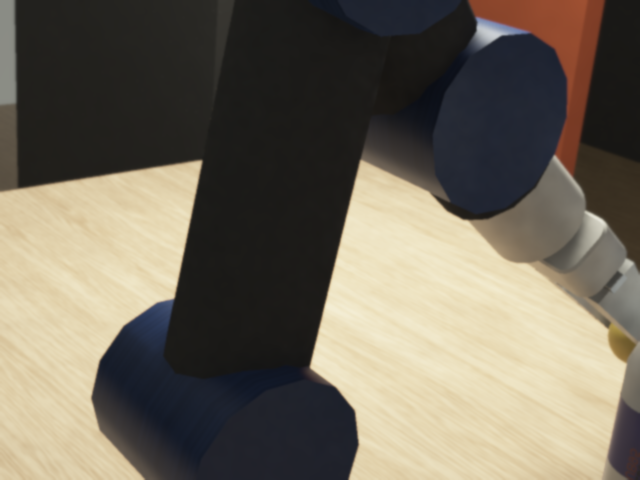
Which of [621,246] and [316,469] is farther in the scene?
[621,246]

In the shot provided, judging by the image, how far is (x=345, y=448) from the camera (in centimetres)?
58.6

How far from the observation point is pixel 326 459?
1.902 feet

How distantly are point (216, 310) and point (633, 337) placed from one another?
34.3 cm

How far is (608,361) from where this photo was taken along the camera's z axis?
1029 mm

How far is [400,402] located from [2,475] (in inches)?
12.96

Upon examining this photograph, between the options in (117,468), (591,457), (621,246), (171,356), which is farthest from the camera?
(591,457)

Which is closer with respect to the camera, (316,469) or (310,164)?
(310,164)

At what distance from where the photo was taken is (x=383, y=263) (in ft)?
3.96

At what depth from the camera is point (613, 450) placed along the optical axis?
733 millimetres

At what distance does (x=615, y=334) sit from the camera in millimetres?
814

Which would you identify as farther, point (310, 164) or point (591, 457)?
point (591, 457)

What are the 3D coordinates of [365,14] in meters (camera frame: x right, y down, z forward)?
(0.020, -0.101, 0.491)

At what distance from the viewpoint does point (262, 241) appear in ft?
1.75

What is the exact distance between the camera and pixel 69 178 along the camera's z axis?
227.5cm

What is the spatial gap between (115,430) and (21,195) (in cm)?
76.7

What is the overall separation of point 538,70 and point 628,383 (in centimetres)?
23.0

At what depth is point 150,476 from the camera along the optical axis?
0.57m

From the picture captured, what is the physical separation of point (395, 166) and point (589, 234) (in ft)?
0.49

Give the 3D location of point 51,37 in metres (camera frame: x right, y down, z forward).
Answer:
(-0.547, -0.412, 2.226)

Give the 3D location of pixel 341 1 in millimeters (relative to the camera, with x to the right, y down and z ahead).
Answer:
(9, -105, 481)

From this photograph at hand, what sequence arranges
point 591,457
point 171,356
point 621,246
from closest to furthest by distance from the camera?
point 171,356 → point 621,246 → point 591,457

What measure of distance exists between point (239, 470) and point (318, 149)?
164 mm
